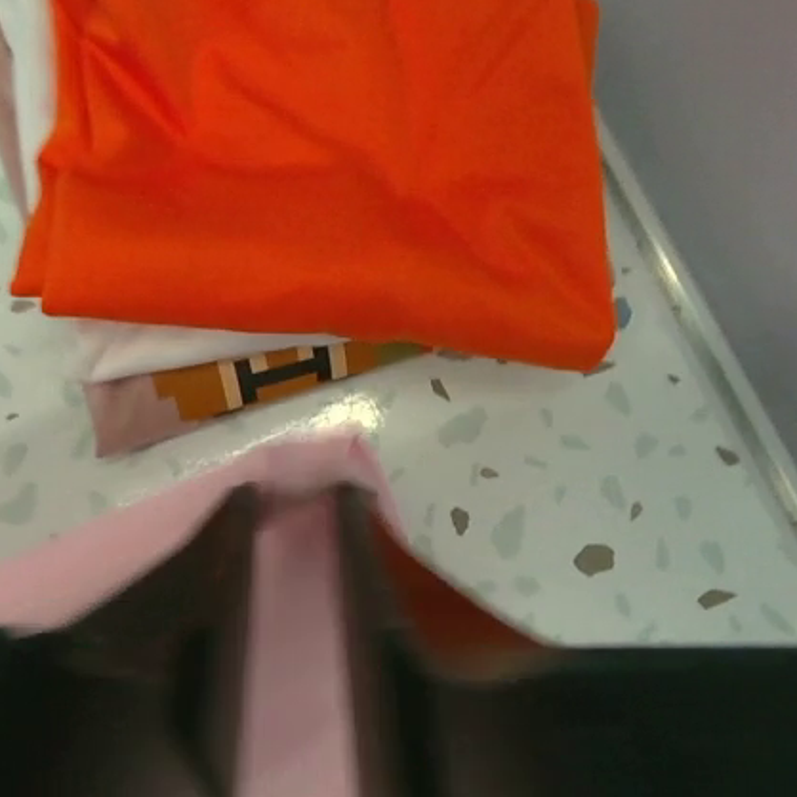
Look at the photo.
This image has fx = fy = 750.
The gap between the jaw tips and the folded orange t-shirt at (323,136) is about 8 in.
